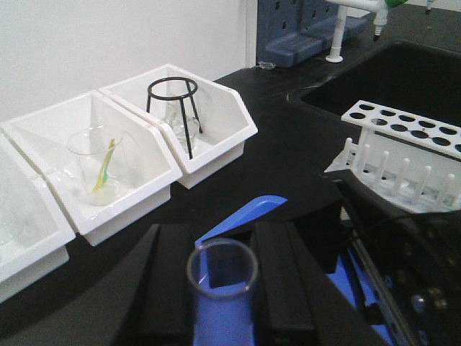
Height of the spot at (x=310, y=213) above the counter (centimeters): 26.1
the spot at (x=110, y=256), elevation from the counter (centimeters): 0.0
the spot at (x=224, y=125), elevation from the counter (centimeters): 4.4
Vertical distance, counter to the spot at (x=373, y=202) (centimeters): 26.1
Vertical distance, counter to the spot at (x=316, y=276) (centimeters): 30.5
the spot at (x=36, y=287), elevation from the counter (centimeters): 0.0
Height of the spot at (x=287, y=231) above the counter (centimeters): 29.8
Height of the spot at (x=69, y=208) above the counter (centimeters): 8.5
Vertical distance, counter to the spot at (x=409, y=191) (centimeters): 2.2
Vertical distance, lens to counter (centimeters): 38.5
